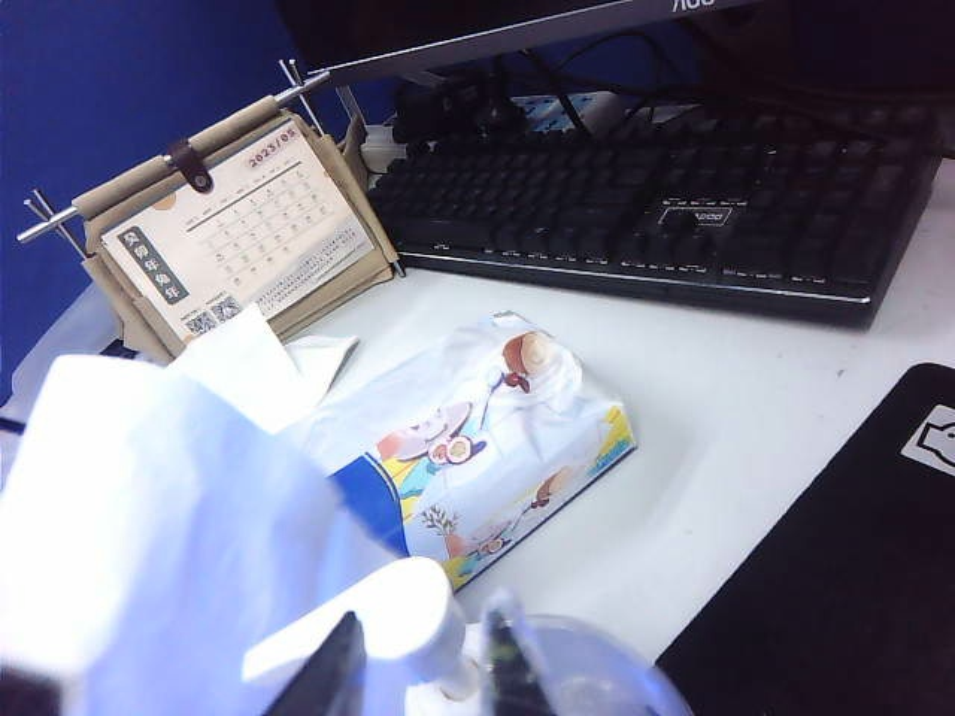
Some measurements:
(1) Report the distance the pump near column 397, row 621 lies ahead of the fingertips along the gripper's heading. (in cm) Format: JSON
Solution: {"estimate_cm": 1.8}
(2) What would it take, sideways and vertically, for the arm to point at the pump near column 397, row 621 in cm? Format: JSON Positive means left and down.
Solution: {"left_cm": 0.7, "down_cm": 2.4}
